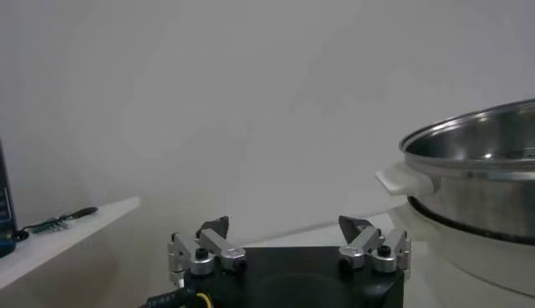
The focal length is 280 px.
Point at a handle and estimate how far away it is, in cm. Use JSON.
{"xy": [404, 181], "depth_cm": 30.4}
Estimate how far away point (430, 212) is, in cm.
30.1
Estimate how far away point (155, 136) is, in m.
0.688
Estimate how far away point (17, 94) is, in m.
0.691
